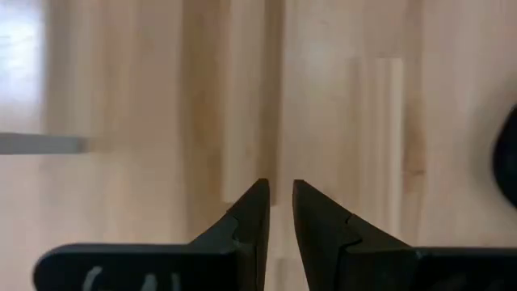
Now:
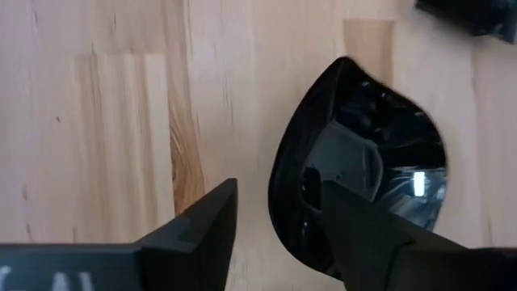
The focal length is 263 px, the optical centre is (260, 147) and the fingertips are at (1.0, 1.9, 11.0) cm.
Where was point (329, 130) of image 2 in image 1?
out of view
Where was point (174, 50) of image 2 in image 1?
[410, 53]
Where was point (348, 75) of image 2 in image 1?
out of view
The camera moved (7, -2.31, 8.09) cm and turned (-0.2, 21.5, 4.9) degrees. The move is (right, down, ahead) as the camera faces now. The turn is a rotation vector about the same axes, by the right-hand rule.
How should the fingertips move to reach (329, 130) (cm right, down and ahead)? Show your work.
Match in image 1: out of view, so can't triangulate
Depth: about 12.6 cm
Right of the camera = (x - centre x) * depth / focal length = (329 - 260) * 12.6 / 263 = 3.3 cm
Down from the camera = (y - centre y) * depth / focal length = (130 - 147) * 12.6 / 263 = -0.8 cm
From the fingertips = (right, down, depth) - fingertips = (3.3, -0.8, 12.6) - (1.0, 1.9, 11.0) = (2.3, -2.7, 1.6) cm
If I closed now, would that point be between the fingertips? no
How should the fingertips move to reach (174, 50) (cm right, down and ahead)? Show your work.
Match in image 1: (410, 53)
Lens distortion: small
Without the rotation = (410, 53) rotated by (0.2, -21.5, -4.9) degrees = (291, 56)
Shift in x = 291 - 174 = 117 px
Pixels from centre = 291 - 260 = 31 px
Depth = (focal length * move right - pixels from centre * move ahead) / shift = (263 * 7 - 31 * 8.09) / 117 = (1841 - 250.79) / 117 = 1590.21 / 117 = 13.6 cm
Right of the camera = (x - centre x) * depth / focal length = (174 - 260) * 13.6 / 263 = -4.4 cm
Down from the camera = (y - centre y) * depth / focal length = (50 - 147) * 13.6 / 263 = -5.0 cm
From the fingertips = (right, down, depth) - fingertips = (-4.4, -5.0, 13.6) - (1.0, 1.9, 11.0) = (-5.4, -6.9, 2.6) cm
If I closed now, would that point be between the fingertips? no
